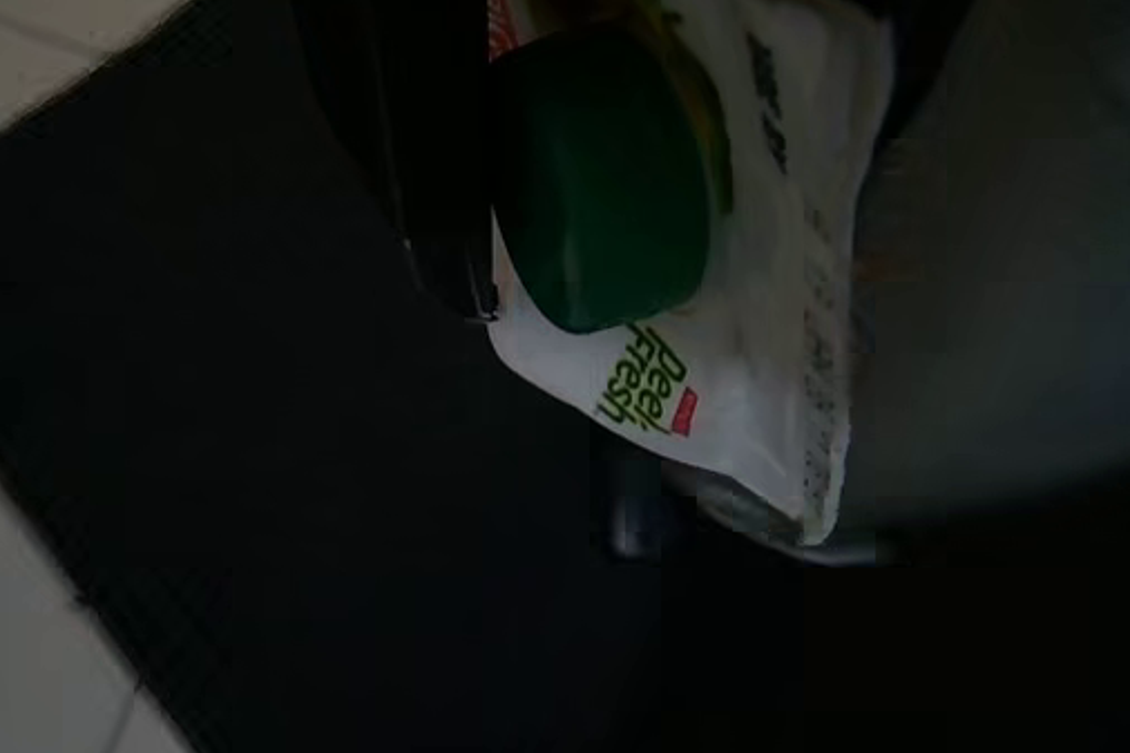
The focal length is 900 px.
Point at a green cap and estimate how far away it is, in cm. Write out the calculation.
Position in the image: (613, 206)
Edge pixels: (544, 39), (654, 314)
Size in pixels = √((654 − 544)² + (314 − 39)²) = 296 px
Physical size ≈ 2.6 cm
Depth = focal length × physical size ÷ size in pixels = 900 × 2.6 ÷ 296 = 7.9 cm
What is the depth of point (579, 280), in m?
0.079
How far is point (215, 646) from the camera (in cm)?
56.8
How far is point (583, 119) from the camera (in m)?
0.074
